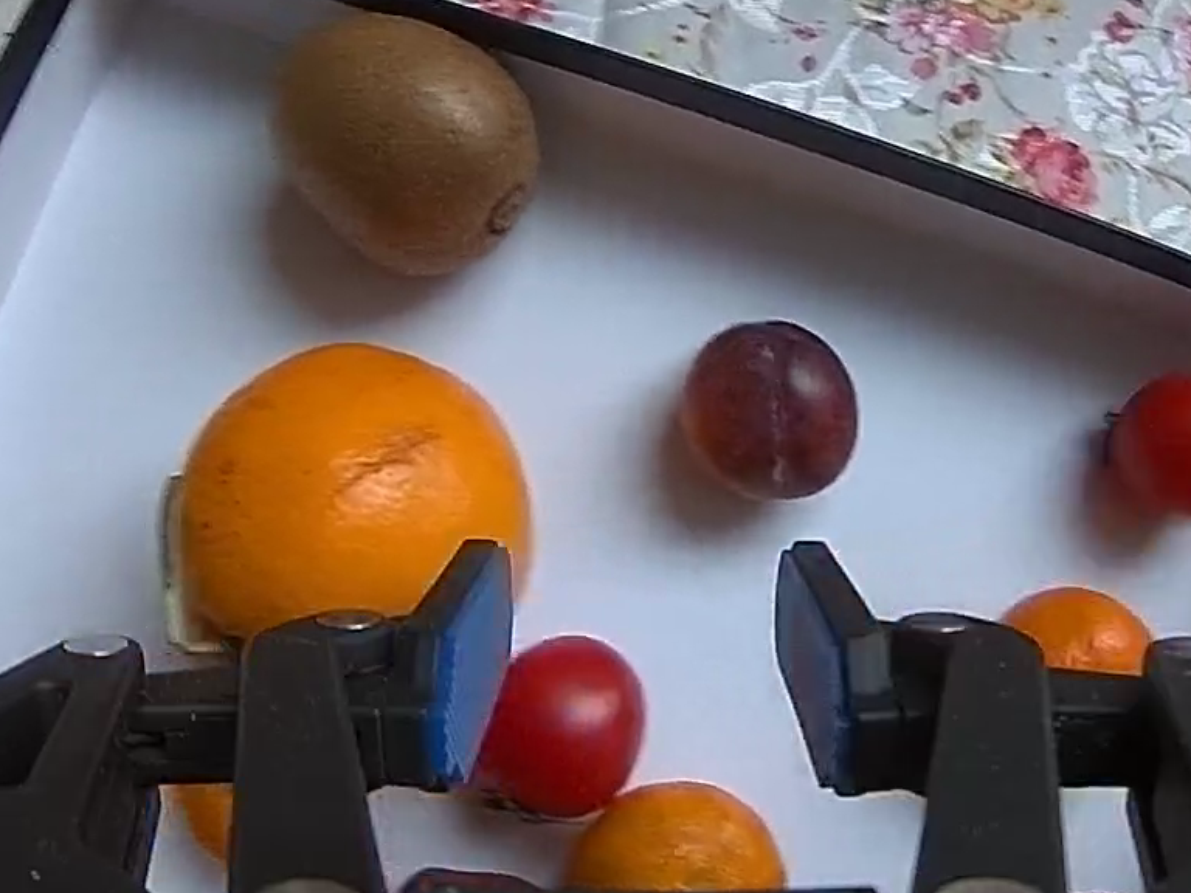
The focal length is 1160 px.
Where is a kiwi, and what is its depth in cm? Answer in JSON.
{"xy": [405, 131], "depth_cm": 21.7}
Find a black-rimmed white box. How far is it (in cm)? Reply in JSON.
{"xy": [112, 258], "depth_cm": 25.2}
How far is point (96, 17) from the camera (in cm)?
25.1
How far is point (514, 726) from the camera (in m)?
0.21
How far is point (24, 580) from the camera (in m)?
0.23
